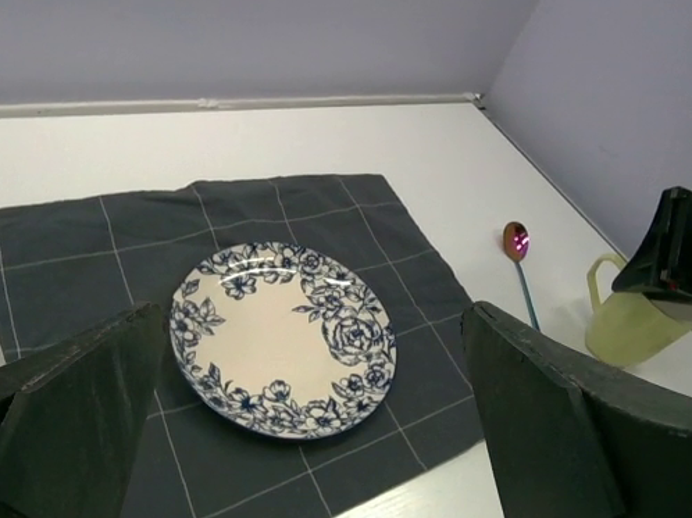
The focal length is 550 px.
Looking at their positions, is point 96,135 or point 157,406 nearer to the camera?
point 157,406

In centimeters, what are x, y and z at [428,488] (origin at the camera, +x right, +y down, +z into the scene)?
(7.1, 19.7, 47.1)

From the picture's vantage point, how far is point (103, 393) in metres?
0.11

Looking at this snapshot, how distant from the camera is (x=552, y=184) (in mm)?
878

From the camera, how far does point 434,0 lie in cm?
79.9

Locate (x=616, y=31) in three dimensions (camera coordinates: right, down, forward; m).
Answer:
(0.405, -0.341, 0.809)

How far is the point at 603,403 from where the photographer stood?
0.08m

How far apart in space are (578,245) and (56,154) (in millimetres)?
693

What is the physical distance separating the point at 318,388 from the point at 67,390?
408 millimetres

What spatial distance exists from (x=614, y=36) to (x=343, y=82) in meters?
0.41

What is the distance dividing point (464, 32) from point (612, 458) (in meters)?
0.91

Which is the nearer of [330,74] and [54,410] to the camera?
[54,410]

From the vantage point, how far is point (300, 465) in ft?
1.47

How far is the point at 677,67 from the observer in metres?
0.75

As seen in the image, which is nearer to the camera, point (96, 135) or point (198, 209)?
point (198, 209)

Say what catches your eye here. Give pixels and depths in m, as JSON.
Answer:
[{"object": "plate", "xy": [282, 340], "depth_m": 0.514}]

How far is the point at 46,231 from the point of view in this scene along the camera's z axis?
0.50 meters

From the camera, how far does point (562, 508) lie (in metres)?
0.09
